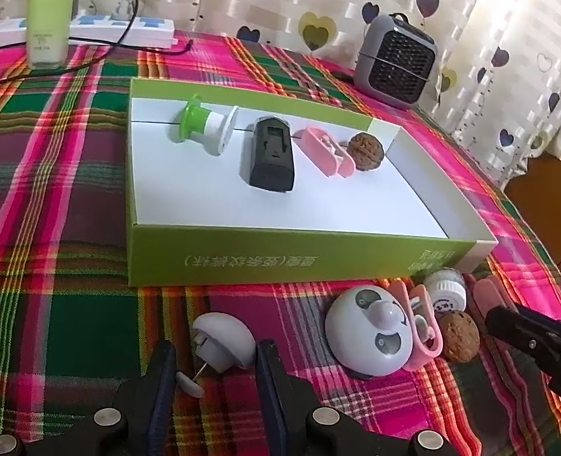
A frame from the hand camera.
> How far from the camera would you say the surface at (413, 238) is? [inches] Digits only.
6.7
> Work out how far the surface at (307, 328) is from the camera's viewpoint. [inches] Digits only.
6.0
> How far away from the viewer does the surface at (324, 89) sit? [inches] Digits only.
17.0
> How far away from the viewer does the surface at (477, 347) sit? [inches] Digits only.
6.3
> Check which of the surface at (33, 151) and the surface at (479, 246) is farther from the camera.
surface at (479, 246)
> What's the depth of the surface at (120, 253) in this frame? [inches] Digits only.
5.6
